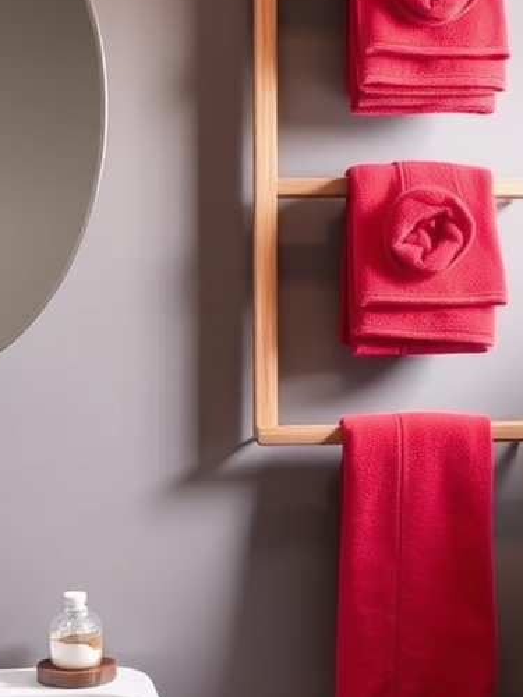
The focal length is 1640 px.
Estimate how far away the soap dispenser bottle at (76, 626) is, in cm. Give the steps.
Endpoints: (76, 591), (76, 670)
True size ≈ 10.9 cm
Size in pixels = 670 − 591 = 79 px
Depth = focal length × true size / size in pixels = 1640 × 10.9 / 79 = 226.3 cm
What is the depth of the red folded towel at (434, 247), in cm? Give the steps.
Endpoints: (422, 161), (422, 355)
True size ≈ 26.6 cm
Size in pixels = 355 − 161 = 194 px
Depth = focal length × true size / size in pixels = 1640 × 26.6 / 194 = 224.9 cm
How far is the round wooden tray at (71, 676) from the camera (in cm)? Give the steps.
Endpoints: (36, 674), (116, 672)
True size ≈ 10.9 cm
Size in pixels = √((116 − 36)² + (674 − 672)²) = 80 px
Depth = focal length × true size / size in pixels = 1640 × 10.9 / 80 = 223.4 cm
